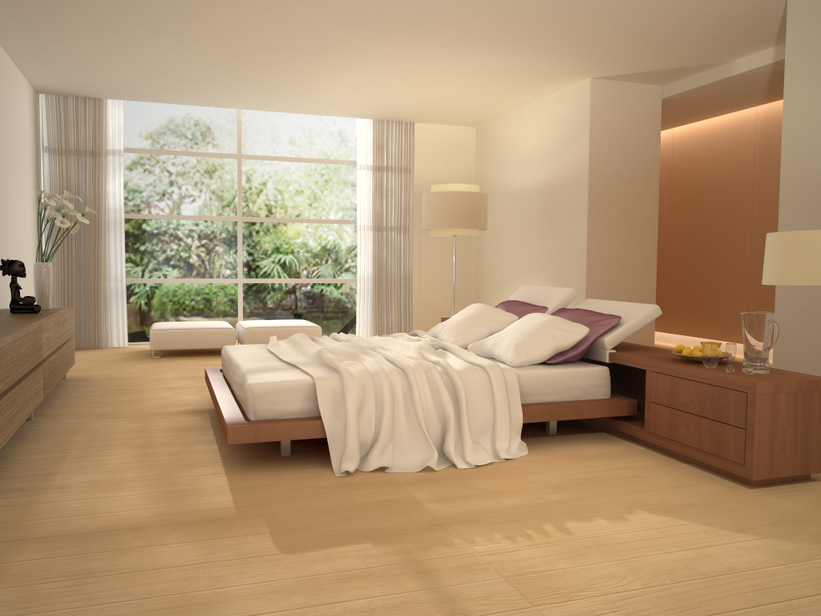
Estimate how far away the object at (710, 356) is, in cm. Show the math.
Endpoints: (710, 340), (710, 368)
Actual size: about 15.4 cm
Apparent size = 368 - 340 = 28 px
Focal length: about 710 px
Depth = focal length * actual size / apparent size = 710 * 15.4 / 28 = 390.5 cm
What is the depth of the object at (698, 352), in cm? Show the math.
Endpoints: (674, 350), (724, 353)
Actual size: about 30.3 cm
Apparent size = sqrt((724 - 674)^2 + (353 - 350)^2) = 50 px
Depth = focal length * actual size / apparent size = 710 * 30.3 / 50 = 430.3 cm
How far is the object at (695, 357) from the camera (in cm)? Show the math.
Endpoints: (671, 354), (727, 355)
Actual size: about 33.1 cm
Apparent size = sqrt((727 - 671)^2 + (355 - 354)^2) = 56 px
Depth = focal length * actual size / apparent size = 710 * 33.1 / 56 = 419.7 cm
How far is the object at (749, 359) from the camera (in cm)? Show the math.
Endpoints: (747, 345), (748, 374)
Actual size: about 15.2 cm
Apparent size = sqrt((748 - 747)^2 + (374 - 345)^2) = 29 px
Depth = focal length * actual size / apparent size = 710 * 15.2 / 29 = 372.1 cm
